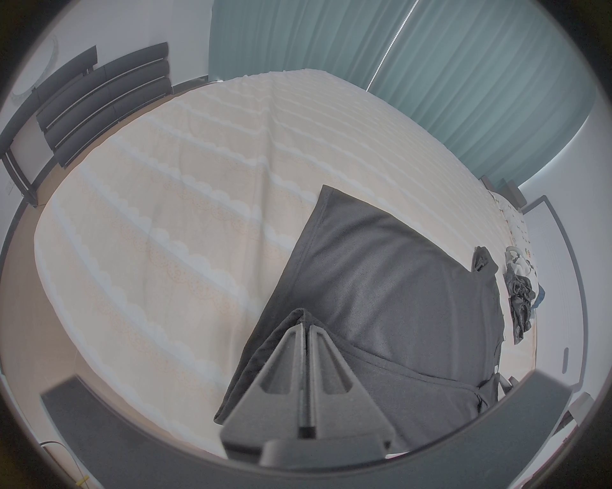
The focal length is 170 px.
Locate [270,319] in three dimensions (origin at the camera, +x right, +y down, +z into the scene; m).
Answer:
(-0.031, 0.068, 0.140)

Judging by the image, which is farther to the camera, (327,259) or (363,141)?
(363,141)

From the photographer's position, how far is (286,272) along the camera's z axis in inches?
6.53

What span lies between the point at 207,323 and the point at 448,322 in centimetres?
32.9

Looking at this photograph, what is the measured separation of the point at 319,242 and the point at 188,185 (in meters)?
0.18

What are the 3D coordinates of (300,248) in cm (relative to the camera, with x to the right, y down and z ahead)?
(-0.5, 0.4, 18.1)

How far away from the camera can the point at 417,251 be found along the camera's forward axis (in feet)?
0.76

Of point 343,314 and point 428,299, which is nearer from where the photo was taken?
point 343,314

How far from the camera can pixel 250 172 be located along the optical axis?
0.21 meters

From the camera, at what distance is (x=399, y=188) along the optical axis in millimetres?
303

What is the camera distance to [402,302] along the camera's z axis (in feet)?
0.60

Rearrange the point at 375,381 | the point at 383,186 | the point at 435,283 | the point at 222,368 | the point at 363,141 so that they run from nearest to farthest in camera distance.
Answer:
1. the point at 222,368
2. the point at 375,381
3. the point at 435,283
4. the point at 383,186
5. the point at 363,141

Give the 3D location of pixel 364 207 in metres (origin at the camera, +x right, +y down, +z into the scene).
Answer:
(0.086, -0.053, 0.225)

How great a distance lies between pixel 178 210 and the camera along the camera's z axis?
160 mm

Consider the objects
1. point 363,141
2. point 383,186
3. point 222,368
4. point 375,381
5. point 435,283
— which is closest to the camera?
point 222,368

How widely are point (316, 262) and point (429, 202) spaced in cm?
34.3

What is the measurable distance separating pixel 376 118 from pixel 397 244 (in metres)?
0.55

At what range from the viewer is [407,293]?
0.630 feet

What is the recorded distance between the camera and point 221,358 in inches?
4.51

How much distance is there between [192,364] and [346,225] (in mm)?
221

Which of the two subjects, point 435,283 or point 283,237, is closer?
point 283,237

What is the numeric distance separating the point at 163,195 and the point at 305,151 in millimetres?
228

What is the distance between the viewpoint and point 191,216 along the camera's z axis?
0.16m
